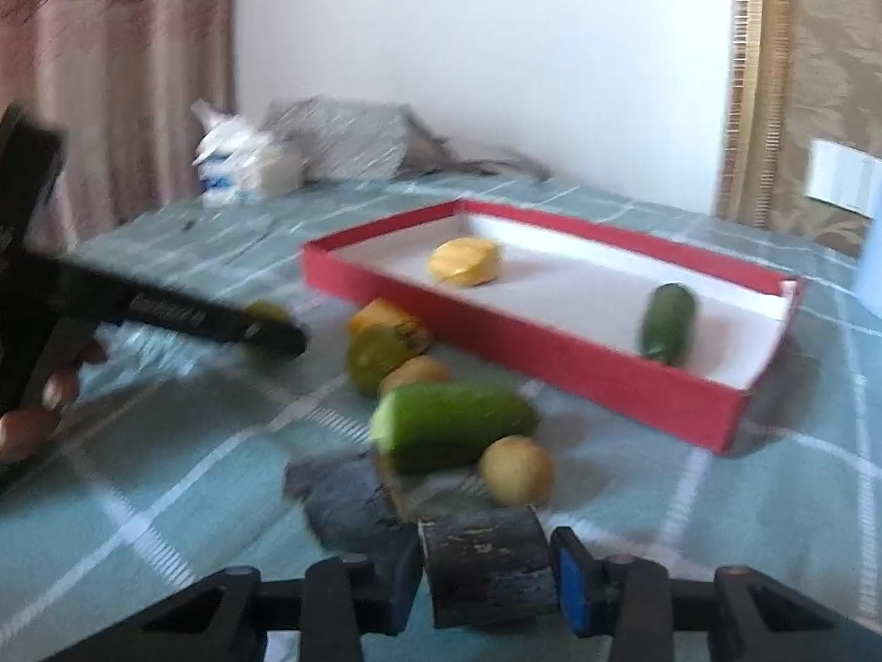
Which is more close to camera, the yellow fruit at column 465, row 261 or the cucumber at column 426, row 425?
Out of the yellow fruit at column 465, row 261 and the cucumber at column 426, row 425, closest to the camera is the cucumber.
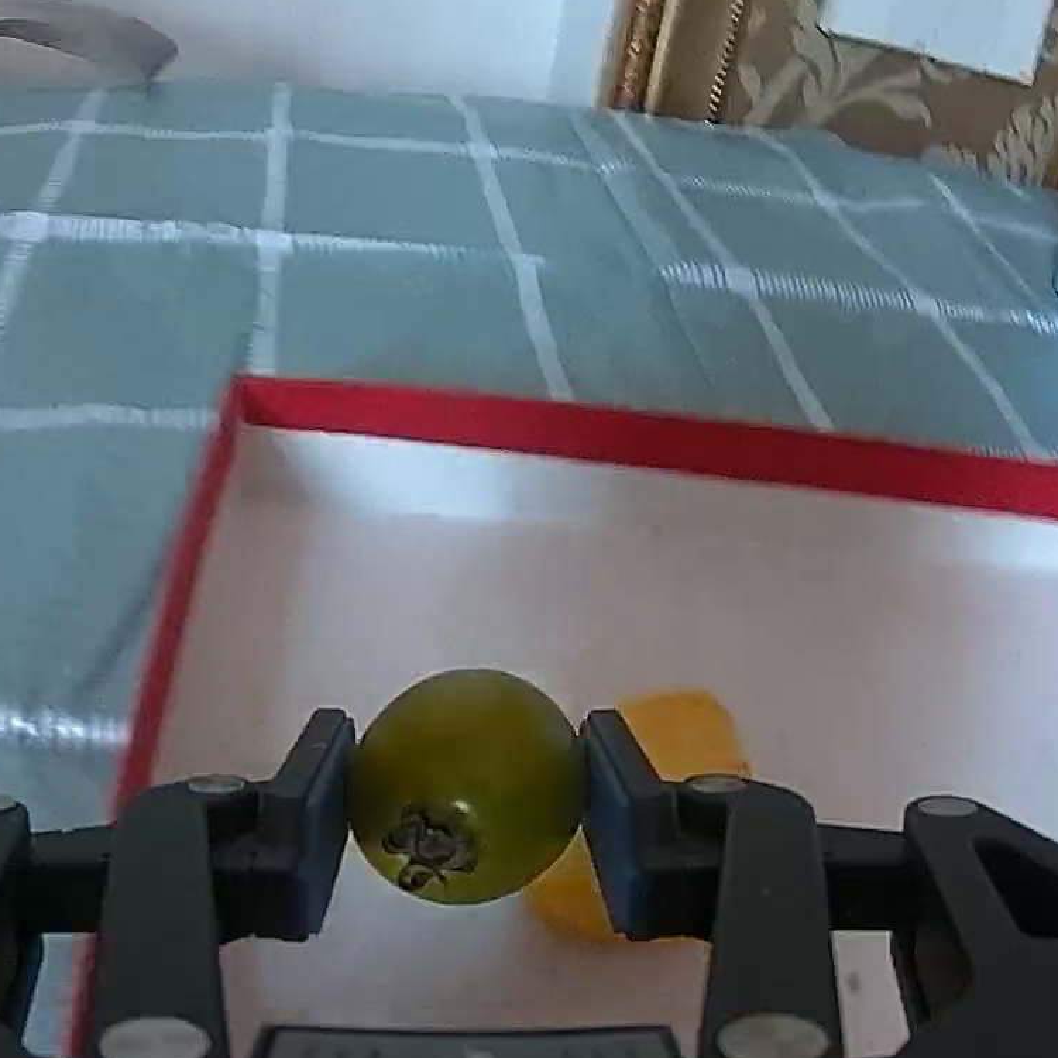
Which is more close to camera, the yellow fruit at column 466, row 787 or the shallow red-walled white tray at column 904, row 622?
Out of the yellow fruit at column 466, row 787 and the shallow red-walled white tray at column 904, row 622, closest to the camera is the yellow fruit.
